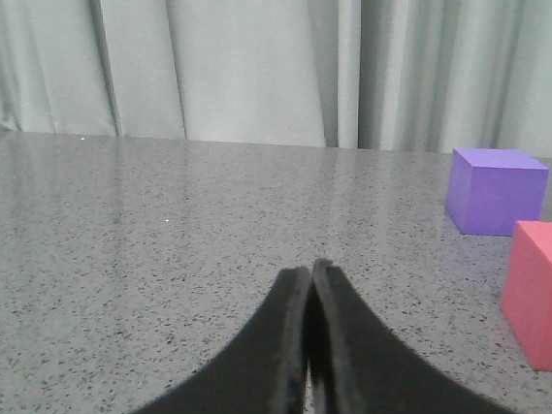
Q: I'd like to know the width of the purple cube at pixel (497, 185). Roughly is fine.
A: 8 centimeters
